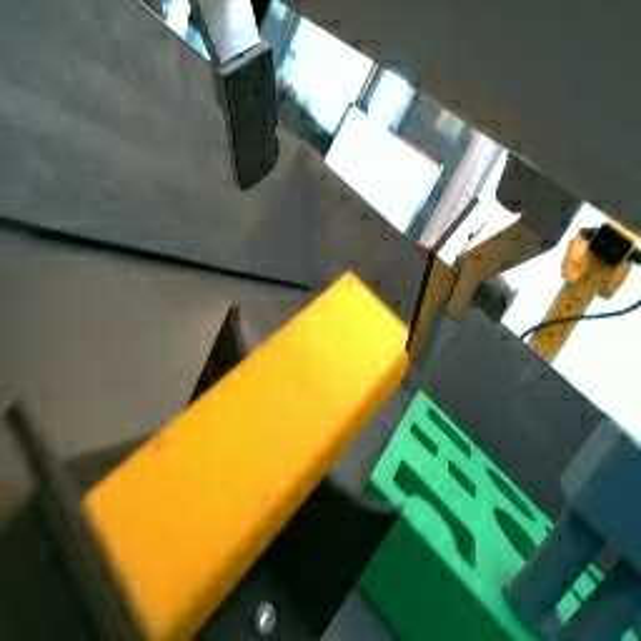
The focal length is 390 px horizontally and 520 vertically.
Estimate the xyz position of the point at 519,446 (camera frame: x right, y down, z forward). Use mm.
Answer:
(281, 129, 529)

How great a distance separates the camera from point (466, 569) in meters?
0.23

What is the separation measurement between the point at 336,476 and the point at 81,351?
0.17 metres

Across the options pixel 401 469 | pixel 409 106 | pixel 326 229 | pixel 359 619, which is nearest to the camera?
pixel 359 619

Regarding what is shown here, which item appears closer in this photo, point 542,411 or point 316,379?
point 316,379

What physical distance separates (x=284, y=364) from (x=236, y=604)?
0.09m

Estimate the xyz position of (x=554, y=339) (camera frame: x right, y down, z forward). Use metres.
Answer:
(0.363, 0.021, 0.584)

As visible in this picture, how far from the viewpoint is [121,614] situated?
117mm

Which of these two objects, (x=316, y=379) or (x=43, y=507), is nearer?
(x=43, y=507)

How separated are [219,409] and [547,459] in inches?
20.09

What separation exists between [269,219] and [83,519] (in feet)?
1.55

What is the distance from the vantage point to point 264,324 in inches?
17.45

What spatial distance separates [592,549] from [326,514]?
15.1 cm

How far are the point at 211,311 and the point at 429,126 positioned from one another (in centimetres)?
277.4

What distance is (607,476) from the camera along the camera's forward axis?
202mm

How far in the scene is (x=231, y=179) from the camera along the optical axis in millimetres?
505

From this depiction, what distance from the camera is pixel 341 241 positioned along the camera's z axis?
2.168 ft

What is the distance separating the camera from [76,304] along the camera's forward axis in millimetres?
266

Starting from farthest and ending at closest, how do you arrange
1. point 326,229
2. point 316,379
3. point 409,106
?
1. point 409,106
2. point 326,229
3. point 316,379

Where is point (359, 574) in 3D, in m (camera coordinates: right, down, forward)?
(0.022, 0.089, 0.182)

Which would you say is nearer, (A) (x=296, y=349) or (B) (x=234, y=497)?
(B) (x=234, y=497)

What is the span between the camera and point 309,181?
69.9cm

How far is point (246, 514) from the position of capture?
0.14m
